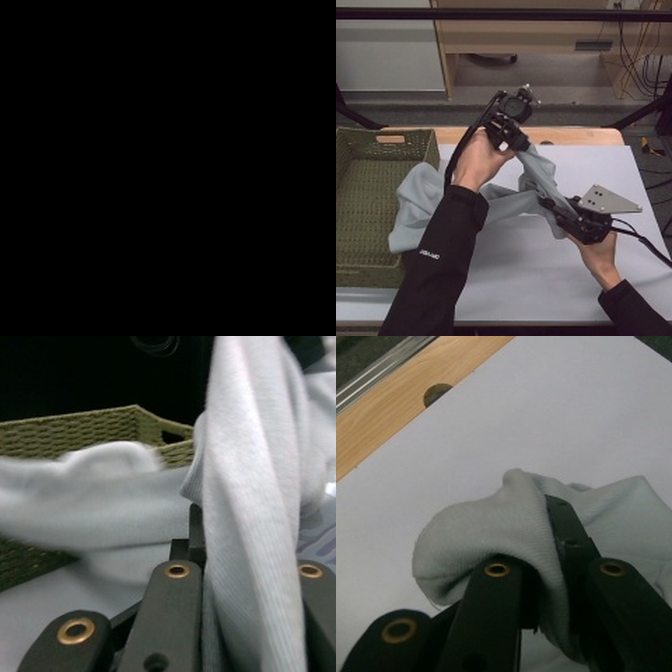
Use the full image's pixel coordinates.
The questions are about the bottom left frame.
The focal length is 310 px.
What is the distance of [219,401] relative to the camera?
0.080m

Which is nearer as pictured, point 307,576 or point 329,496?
point 307,576

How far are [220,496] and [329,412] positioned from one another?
91mm

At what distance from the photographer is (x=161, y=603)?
0.065m

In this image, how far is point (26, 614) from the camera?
0.323 metres

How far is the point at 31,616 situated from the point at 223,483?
0.311 meters

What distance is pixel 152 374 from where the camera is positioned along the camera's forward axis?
1.574 meters

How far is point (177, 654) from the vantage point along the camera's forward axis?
2.06 inches

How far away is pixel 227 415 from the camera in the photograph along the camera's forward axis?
0.254ft

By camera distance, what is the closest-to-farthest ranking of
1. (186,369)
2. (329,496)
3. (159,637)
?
1. (159,637)
2. (329,496)
3. (186,369)

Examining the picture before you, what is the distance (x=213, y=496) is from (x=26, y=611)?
31.3 cm

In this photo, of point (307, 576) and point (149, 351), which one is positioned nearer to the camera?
point (307, 576)

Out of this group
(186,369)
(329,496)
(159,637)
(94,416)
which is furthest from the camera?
(186,369)

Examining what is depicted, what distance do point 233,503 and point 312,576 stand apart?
2.7 cm

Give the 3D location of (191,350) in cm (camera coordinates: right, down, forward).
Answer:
(11.0, -71.5, 140.9)

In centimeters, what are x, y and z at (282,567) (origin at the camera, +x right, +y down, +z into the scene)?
(2.5, 1.4, 6.3)

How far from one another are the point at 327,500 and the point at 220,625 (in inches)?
2.47

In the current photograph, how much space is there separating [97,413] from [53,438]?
0.306 feet

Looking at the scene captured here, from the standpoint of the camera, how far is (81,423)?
590mm

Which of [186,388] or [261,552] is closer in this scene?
[261,552]

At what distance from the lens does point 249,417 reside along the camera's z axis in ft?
0.243

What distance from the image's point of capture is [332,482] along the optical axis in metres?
0.109

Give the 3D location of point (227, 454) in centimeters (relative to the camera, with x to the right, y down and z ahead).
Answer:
(1.5, -1.2, 7.5)
